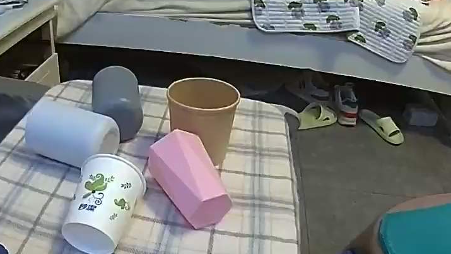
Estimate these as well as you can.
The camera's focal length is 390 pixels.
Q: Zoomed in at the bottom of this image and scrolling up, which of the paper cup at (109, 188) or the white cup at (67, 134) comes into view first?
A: the paper cup
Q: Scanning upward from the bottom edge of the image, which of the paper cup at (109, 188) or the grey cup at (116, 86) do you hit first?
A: the paper cup
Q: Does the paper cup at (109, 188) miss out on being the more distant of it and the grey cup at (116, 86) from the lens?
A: yes
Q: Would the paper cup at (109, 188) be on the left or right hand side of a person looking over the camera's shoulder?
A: left
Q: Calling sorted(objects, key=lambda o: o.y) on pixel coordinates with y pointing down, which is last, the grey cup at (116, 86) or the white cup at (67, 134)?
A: the white cup
